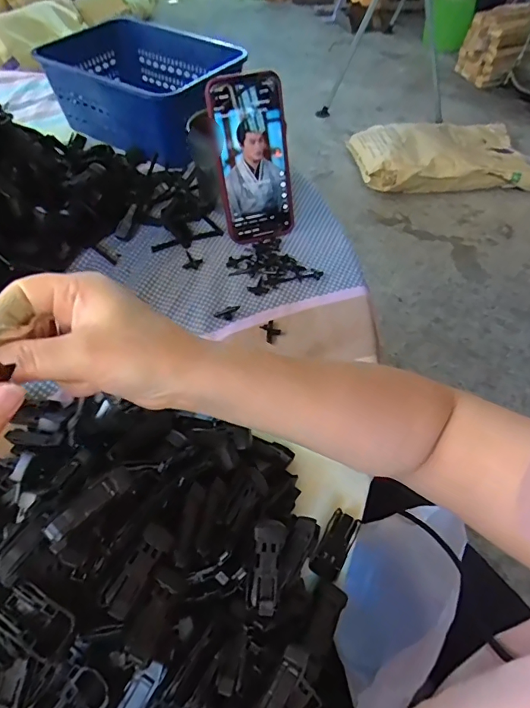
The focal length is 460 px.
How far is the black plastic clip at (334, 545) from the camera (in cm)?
31.6
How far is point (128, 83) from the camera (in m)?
0.596
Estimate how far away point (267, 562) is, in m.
0.252
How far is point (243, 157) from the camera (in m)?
0.478
